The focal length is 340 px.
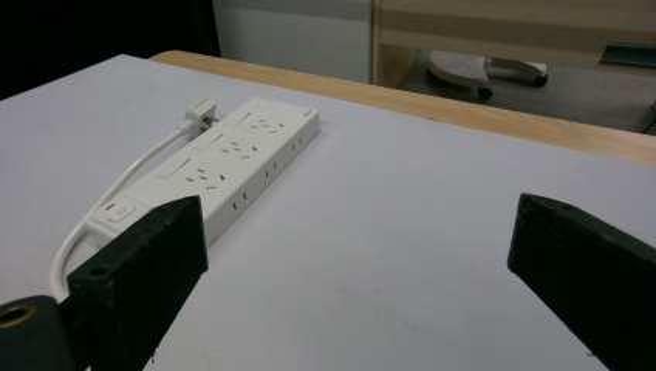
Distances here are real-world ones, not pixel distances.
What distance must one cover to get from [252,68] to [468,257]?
0.477 meters

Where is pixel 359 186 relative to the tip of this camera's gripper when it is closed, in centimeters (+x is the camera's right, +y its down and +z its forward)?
(1.9, -0.6, 18.3)

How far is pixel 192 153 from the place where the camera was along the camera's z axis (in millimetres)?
302

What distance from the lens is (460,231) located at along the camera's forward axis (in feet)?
0.820

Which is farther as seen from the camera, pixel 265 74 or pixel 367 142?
pixel 265 74

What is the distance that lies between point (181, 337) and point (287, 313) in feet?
0.207

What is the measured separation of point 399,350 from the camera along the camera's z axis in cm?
18.7

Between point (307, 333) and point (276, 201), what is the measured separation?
118mm

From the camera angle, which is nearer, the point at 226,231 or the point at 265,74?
the point at 226,231

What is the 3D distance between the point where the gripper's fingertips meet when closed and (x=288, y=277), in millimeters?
132

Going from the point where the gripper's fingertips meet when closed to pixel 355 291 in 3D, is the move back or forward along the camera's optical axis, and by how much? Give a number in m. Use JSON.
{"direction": "forward", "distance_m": 0.104}

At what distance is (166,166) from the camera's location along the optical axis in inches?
11.40

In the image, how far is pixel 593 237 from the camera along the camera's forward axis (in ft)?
0.233

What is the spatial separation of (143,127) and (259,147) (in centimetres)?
18.4

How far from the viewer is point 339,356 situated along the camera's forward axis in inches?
7.32

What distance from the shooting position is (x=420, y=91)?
175.6 centimetres

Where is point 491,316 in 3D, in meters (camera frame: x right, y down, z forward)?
(0.097, 0.078, 0.199)

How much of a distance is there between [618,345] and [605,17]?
1.432 m

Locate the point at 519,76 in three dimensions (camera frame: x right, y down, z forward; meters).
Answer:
(1.068, -0.606, 1.862)

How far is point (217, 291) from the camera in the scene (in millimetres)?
221

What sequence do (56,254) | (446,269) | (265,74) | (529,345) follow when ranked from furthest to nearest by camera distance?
(265,74) → (56,254) → (446,269) → (529,345)

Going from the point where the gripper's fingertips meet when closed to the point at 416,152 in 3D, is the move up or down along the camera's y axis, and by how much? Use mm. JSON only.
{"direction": "up", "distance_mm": 39}

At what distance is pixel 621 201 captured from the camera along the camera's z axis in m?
0.265

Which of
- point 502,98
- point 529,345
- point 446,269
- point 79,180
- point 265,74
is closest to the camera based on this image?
point 529,345

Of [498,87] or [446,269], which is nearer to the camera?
[446,269]

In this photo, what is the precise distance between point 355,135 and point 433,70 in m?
1.624

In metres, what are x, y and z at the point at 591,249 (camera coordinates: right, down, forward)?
(0.056, 0.014, 0.071)
